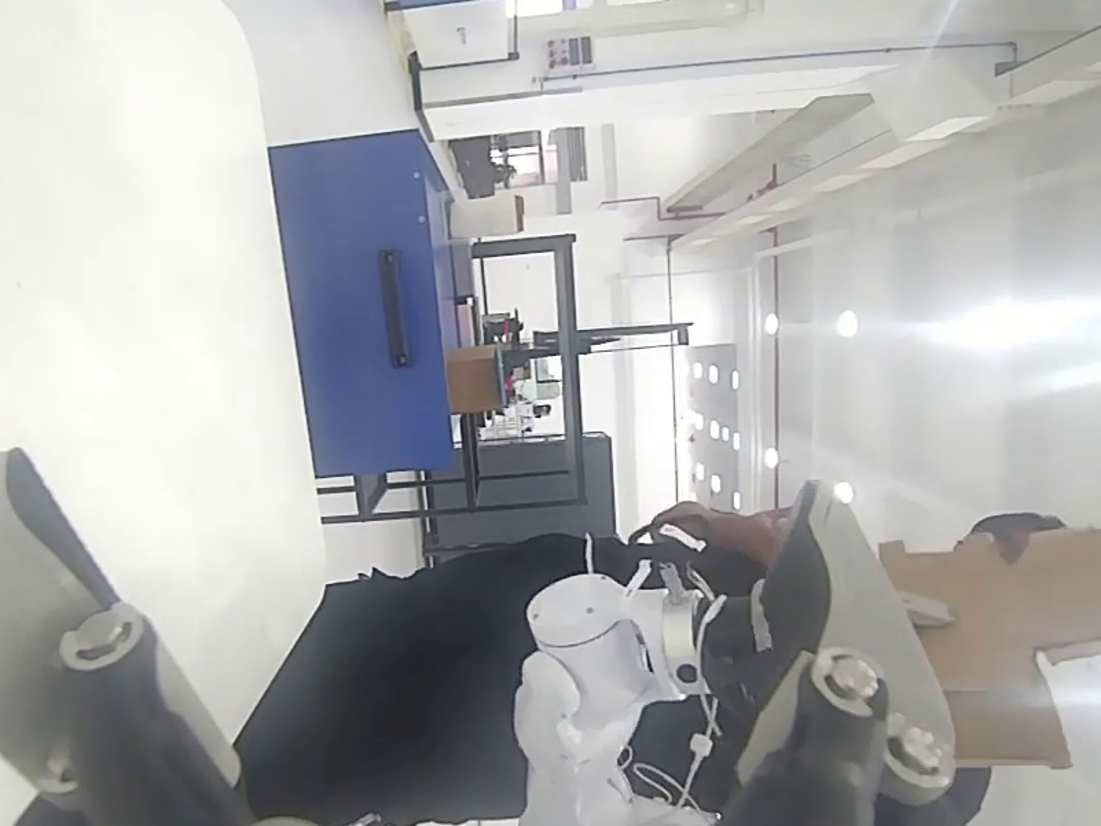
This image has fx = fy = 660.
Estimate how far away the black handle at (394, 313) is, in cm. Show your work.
Actual span ≈ 13.7 cm
Opposite edges: (389, 250), (400, 367)
Span in pixels = √((400 − 389)² + (367 − 250)²) = 118 px
Distance = focal length × actual span / span in pixels = 660 × 13.7 / 118 = 76.6 cm
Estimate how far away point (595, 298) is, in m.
7.131
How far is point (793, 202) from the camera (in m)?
6.274
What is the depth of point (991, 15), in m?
4.604
